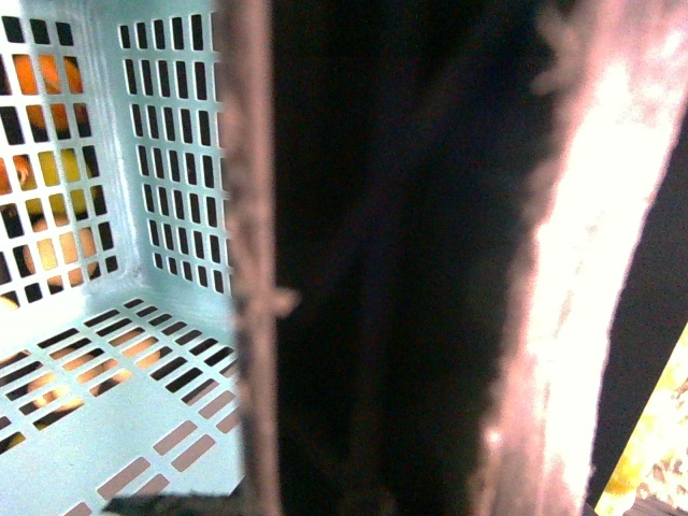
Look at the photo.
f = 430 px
(1) How much distance separates the camera from point column 154, row 92? (Unit: meters) Round it.
Solution: 0.26
(2) From where this photo was taken, how far away is point column 17, row 25? (Unit: meters) Round it.
Solution: 0.23
(3) At what distance from the camera does point column 74, row 469 appear? (Unit: meters) Round it.
Solution: 0.21
(4) Would you say point column 148, row 313 sits under 0.2 m away from the camera?
Solution: No
(5) Find the distance between point column 34, row 58 and the camera. (Unit: meters) Round it.
Solution: 0.24
(6) What depth would a depth sensor at the camera report for point column 104, row 29? (Unit: meters) Round it.
Solution: 0.26
(7) Need depth of point column 173, row 264 from the camera. (Unit: meters) Round it.
Solution: 0.31
